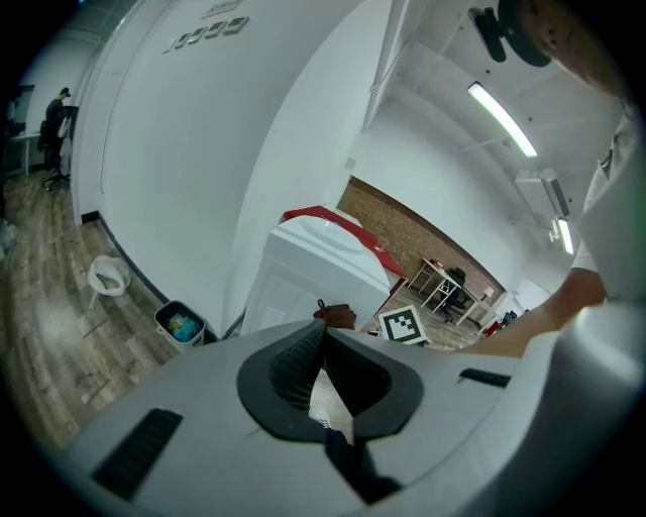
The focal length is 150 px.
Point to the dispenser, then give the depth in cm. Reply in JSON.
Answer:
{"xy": [303, 268], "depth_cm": 29.3}

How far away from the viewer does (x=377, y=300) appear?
0.30m

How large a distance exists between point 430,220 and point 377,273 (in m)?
3.02

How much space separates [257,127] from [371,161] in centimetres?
258.8

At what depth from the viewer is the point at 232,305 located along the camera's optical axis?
0.66 metres

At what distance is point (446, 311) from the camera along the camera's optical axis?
2.84 metres

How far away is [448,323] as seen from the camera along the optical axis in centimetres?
261.9

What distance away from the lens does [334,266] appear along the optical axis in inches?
11.17

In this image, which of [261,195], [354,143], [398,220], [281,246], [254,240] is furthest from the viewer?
[398,220]

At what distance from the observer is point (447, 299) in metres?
2.77

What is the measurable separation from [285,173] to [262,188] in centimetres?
15.0

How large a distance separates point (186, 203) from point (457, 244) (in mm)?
4047

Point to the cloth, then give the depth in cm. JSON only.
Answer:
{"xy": [338, 316], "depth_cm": 30.9}

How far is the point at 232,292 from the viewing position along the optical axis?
1.972ft

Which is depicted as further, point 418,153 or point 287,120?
point 418,153

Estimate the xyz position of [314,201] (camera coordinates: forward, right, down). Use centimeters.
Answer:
(142.9, -8.1, -53.0)

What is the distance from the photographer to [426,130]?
194.9 cm

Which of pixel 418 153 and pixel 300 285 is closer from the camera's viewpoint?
pixel 300 285

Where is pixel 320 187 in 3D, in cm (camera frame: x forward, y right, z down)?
(136.6, -2.1, -64.9)
